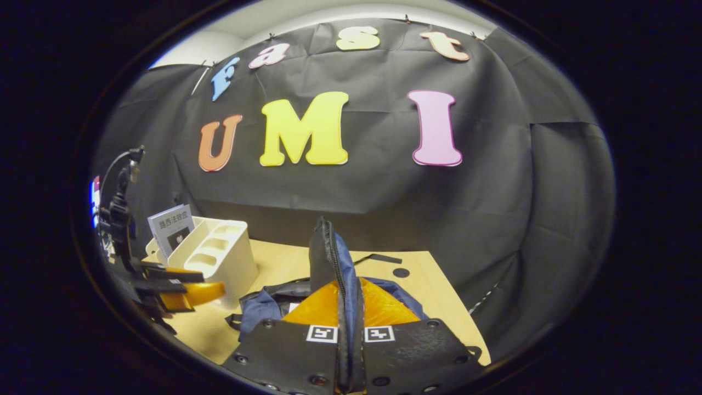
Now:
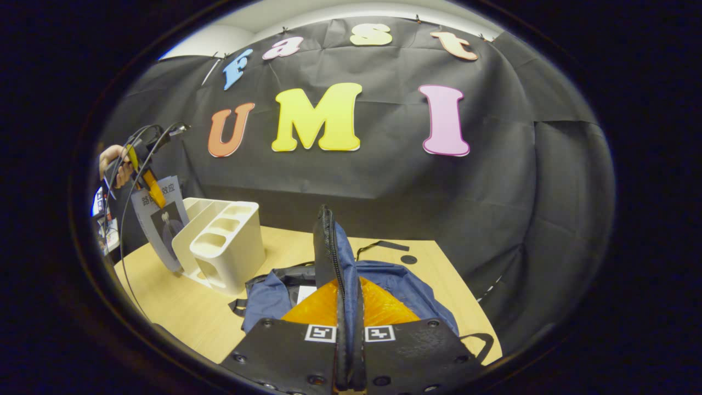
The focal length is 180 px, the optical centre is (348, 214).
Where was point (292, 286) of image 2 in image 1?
[282, 302]
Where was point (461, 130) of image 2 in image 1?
[453, 138]
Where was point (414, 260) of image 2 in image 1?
[407, 273]
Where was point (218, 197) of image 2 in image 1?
[210, 213]
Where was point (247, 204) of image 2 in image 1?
[236, 224]
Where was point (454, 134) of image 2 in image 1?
[445, 143]
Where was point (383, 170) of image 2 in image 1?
[372, 183]
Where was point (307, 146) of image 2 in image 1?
[295, 160]
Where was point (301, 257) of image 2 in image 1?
[292, 273]
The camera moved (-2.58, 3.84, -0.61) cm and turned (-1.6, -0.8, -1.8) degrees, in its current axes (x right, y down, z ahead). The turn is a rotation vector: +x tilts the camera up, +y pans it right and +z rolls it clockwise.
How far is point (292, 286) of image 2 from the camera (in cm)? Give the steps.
In image 1: (282, 302)
Lens distortion: too large to triangulate
Depth by eye: about 36.7 cm
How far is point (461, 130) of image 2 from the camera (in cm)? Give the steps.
In image 1: (453, 138)
Lens distortion: too large to triangulate
Depth by eye: about 45.2 cm
